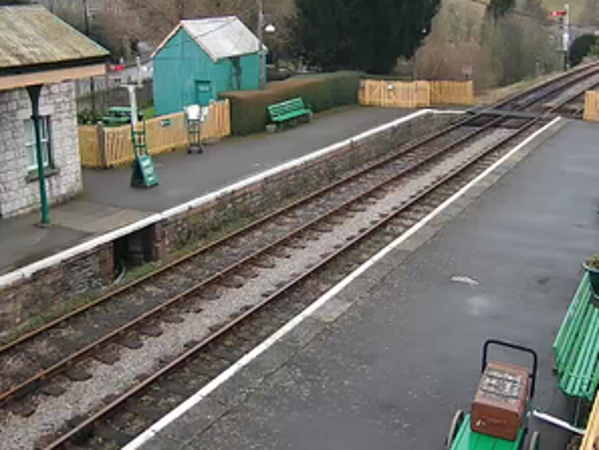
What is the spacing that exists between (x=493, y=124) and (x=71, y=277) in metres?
19.4

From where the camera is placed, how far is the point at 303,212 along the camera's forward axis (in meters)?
17.7

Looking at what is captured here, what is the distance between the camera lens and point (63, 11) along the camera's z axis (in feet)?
154

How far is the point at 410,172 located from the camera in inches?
849

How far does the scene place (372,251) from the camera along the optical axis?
15.0 metres

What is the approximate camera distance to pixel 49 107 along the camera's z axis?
1572 cm

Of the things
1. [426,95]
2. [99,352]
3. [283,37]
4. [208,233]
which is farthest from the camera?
[283,37]

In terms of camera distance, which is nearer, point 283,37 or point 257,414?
point 257,414

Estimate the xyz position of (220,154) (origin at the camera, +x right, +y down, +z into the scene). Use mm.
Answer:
(-2077, -1875, 21421)

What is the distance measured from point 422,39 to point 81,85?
53.3 feet

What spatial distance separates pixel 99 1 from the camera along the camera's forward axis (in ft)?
213

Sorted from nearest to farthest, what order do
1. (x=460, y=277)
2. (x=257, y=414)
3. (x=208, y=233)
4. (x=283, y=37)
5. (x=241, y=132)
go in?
1. (x=257, y=414)
2. (x=460, y=277)
3. (x=208, y=233)
4. (x=241, y=132)
5. (x=283, y=37)

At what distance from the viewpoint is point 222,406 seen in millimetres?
8519

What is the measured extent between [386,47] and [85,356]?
84.5 feet

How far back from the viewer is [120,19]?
50.2m

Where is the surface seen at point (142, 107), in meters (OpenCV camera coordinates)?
(-6.30, -4.70, 32.41)

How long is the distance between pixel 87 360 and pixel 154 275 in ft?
9.96

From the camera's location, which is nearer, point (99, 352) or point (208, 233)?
point (99, 352)

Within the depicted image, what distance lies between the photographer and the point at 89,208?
1575 centimetres

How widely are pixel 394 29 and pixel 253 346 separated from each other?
2466cm

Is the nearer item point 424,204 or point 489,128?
point 424,204

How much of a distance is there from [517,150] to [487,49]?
1736cm

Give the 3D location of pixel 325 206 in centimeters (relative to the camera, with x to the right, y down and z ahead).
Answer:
(59, -42, 1820)
